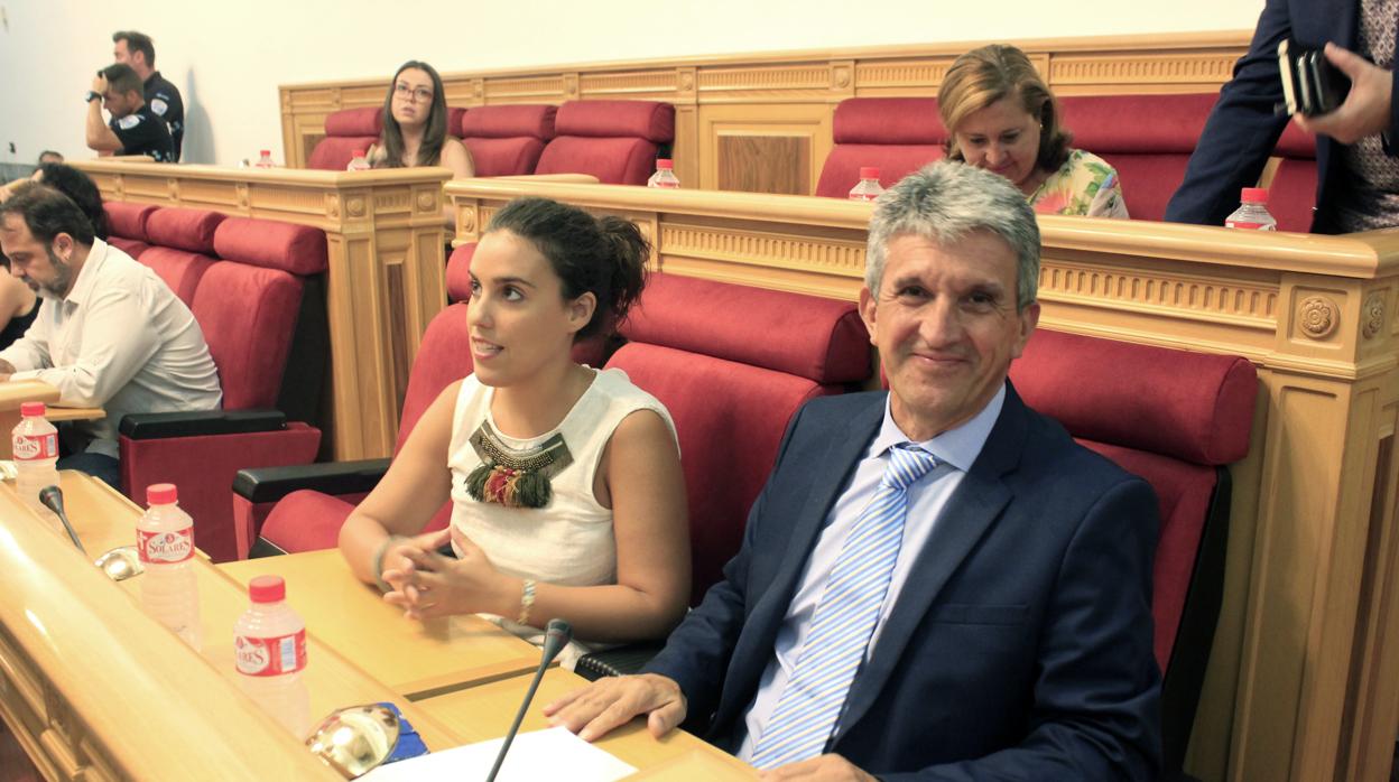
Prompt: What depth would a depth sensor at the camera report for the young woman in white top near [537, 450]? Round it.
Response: 305 centimeters

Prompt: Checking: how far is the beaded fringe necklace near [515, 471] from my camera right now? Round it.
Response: 306 centimeters

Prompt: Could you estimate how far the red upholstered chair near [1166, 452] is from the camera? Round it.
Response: 266 centimeters

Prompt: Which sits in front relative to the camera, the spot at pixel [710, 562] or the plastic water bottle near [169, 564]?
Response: the plastic water bottle near [169, 564]

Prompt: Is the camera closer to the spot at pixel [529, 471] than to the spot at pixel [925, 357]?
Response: no

